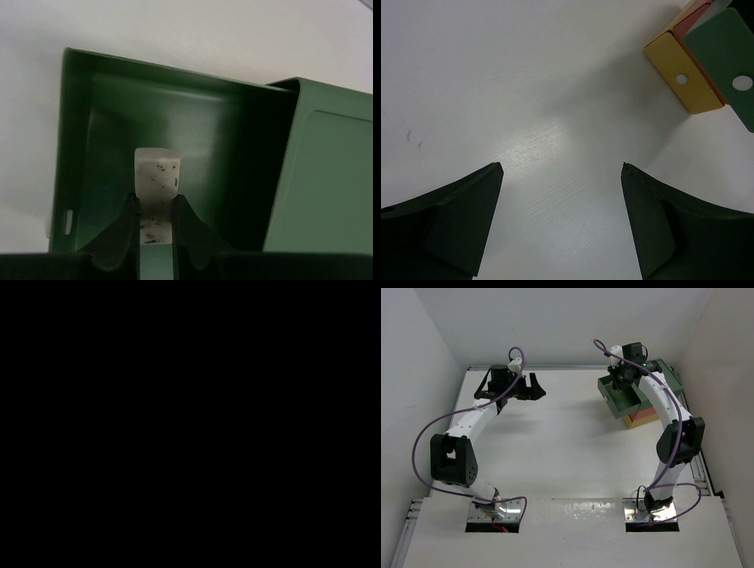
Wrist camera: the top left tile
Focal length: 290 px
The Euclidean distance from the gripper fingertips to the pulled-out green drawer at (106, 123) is 3 inches.
